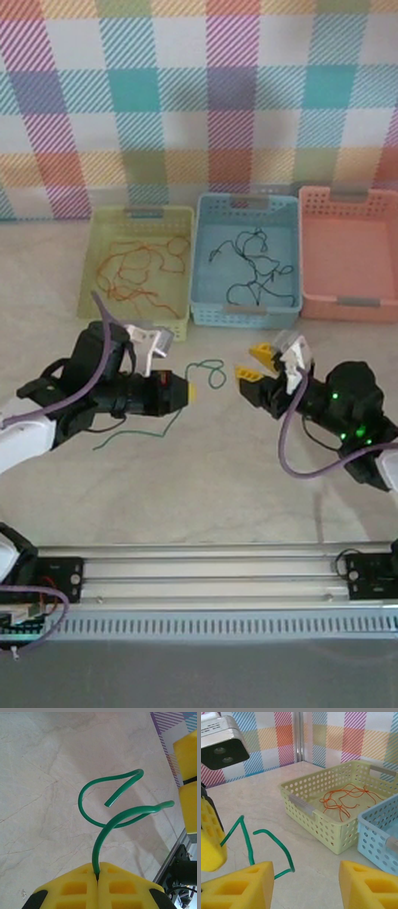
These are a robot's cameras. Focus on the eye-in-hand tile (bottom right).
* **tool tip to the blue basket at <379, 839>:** 20.8cm
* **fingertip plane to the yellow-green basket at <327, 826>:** 19.3cm
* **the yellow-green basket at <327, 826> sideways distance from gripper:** Right 4.1cm
